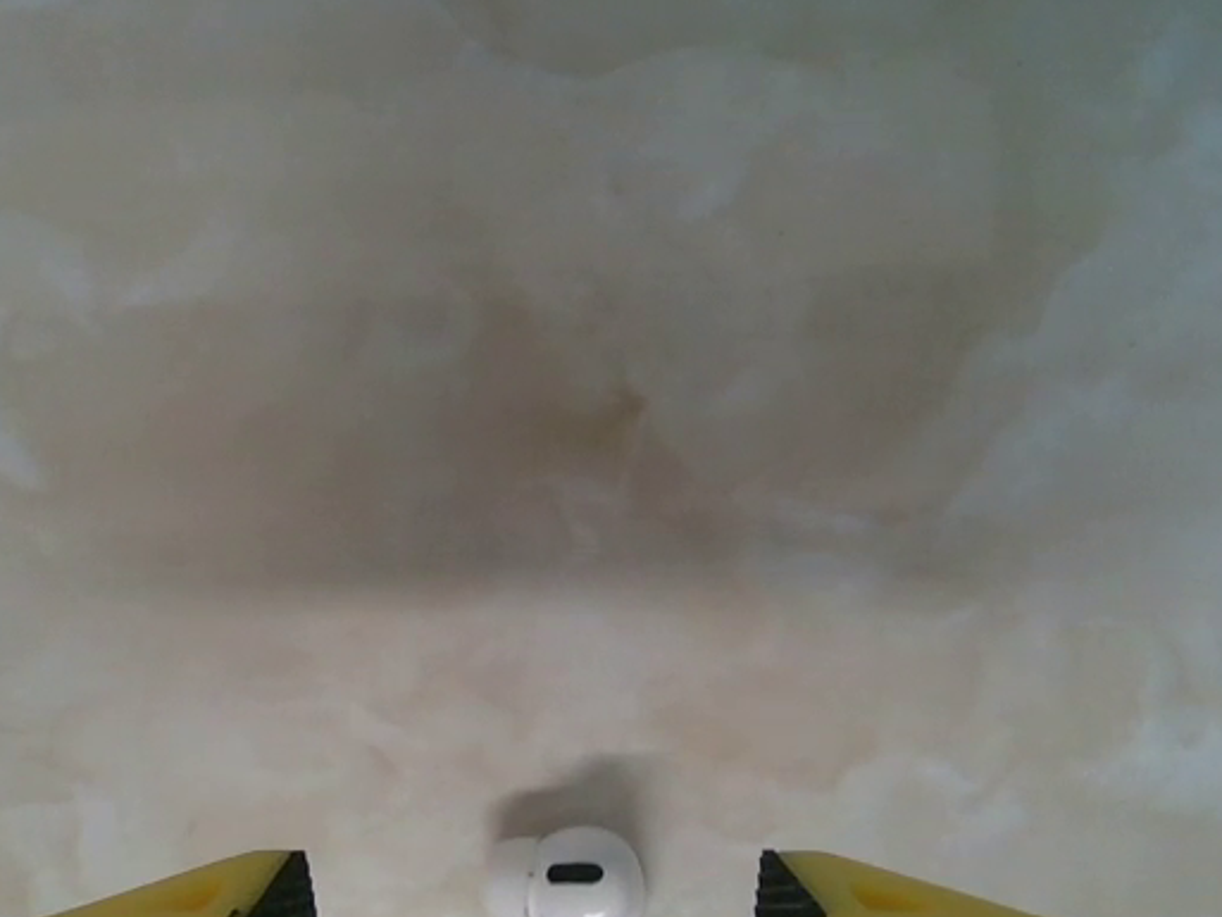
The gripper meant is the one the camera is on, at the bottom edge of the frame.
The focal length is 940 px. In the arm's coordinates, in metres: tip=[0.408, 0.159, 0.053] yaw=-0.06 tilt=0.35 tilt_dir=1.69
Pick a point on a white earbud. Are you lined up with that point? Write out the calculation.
White earbud: at (577, 903)
Going straight down, the gripper lands at: (553, 757)
Gap right in the picture ≈ 0.004 m
Gap up in the picture ≈ -0.016 m
Picture right, in the arm's axes = (cos(yaw), sin(yaw)) = (cos(-0.06), sin(-0.06)) = (0.998, -0.060)
Picture up, in the arm's axes = (-sin(yaw), cos(yaw)) = (0.060, 0.998)
Move = gap right · picture right + gap up · picture up = 0.004 · (0.998, -0.060) + (-0.016) · (0.060, 0.998) = (0.003, -0.016) m
Goal = tip + move = (0.408, 0.159) + (0.003, -0.016) = (0.411, 0.143) m
Distance to move = √(0.003² + (-0.016)²) = 0.016 m
Lined up (within 0.02 m)? 0.016 < 0.02, so yes
